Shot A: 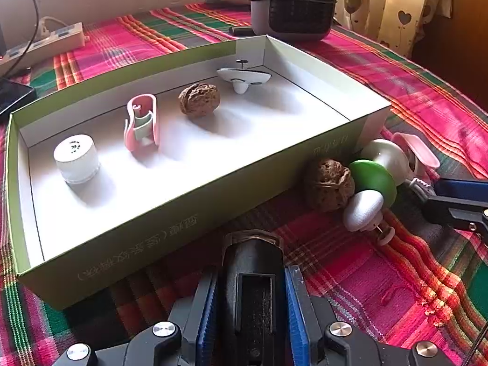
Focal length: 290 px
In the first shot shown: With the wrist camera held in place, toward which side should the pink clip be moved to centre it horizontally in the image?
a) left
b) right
b) right
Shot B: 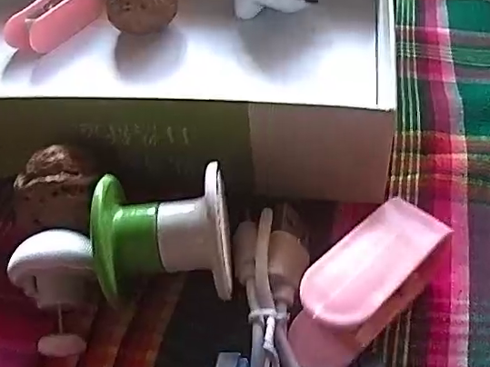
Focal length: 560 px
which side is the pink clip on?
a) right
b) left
a) right
